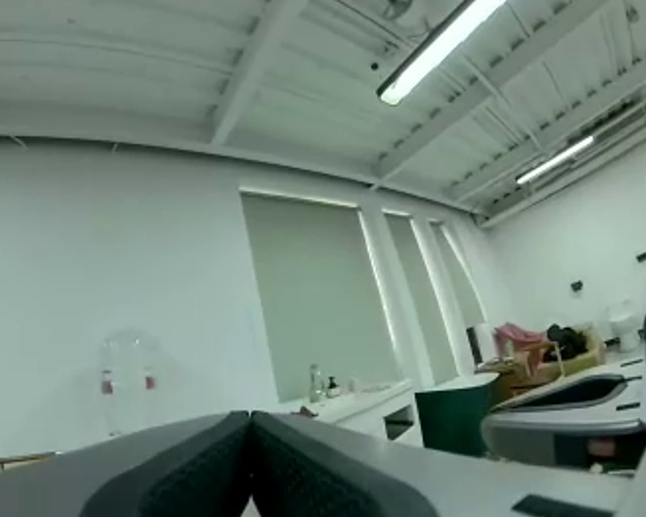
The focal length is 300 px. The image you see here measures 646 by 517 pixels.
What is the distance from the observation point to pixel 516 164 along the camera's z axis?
11.704ft

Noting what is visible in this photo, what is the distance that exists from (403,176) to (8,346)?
3868 mm

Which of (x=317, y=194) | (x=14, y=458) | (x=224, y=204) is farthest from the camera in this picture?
(x=317, y=194)

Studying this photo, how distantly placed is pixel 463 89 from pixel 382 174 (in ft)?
3.711

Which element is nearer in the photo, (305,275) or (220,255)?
(220,255)

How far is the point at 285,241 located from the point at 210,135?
1.024 meters

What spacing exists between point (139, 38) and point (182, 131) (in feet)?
2.409

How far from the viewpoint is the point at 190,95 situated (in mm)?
1748

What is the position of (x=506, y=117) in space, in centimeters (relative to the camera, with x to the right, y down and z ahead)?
(199.0, -144.8, 292.2)

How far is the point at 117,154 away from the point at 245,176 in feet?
3.348

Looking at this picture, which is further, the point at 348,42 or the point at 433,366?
the point at 433,366

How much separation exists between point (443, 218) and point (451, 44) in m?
2.975

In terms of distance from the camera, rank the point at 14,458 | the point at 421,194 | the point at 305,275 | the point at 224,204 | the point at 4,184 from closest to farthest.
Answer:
the point at 14,458 < the point at 4,184 < the point at 224,204 < the point at 305,275 < the point at 421,194

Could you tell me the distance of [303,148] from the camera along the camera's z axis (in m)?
2.607

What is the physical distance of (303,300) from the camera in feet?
7.495

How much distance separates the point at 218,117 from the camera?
6.293 ft

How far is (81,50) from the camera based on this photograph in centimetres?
111.9

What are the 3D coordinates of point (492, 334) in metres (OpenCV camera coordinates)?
(2.295, 0.984, 3.888)

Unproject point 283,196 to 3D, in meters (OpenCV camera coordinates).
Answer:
(-0.336, -0.552, 2.606)

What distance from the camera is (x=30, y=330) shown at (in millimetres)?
1040

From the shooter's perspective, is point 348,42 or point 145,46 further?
point 348,42

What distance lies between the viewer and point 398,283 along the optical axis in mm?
3012

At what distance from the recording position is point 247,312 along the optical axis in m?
1.886
